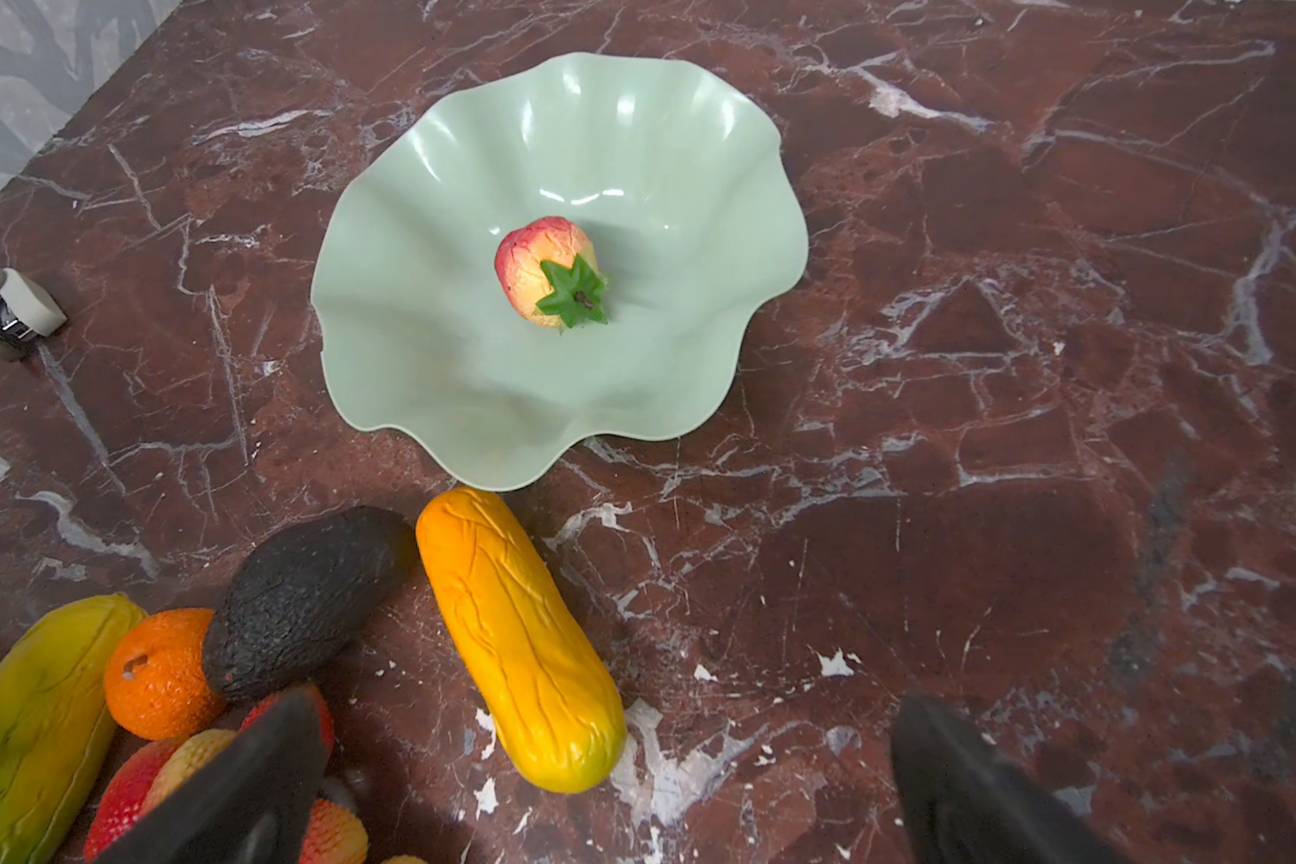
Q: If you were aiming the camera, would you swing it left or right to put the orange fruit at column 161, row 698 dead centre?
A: left
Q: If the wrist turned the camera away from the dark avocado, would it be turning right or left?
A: right
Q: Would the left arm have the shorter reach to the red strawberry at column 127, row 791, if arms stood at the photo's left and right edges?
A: yes
